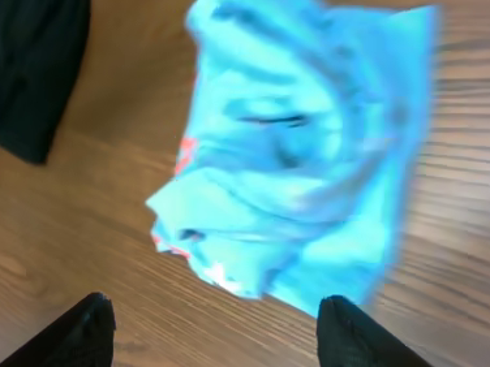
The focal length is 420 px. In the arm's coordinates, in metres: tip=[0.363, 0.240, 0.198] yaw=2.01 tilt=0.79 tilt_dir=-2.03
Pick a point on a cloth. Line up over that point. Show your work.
Cloth: pixel (279, 207)
Spot straight below the gripper: (385, 263)
Offset right in the picture ≈ -0.042 m
Offset up in the picture ≈ 0.033 m
Picture right, in the arm's axes = (cos(yaw), sin(yaw)) = (cos(2.01), sin(2.01)) = (-0.425, 0.905)
Picture up, in the arm's axes = (-sin(yaw), cos(yaw)) = (-0.905, -0.425)
Move = offset right × picture right + offset up × picture up = -0.042 × (-0.425, 0.905) + 0.033 × (-0.905, -0.425) = (-0.012, -0.052) m
New position = tip + move = (0.363, 0.240) + (-0.012, -0.052) = (0.351, 0.188) m
Distance to move = √((-0.012)² + (-0.052)²) = 0.053 m
Lined up before moving (within 0.02 m)? 0.053 ≥ 0.02, so no
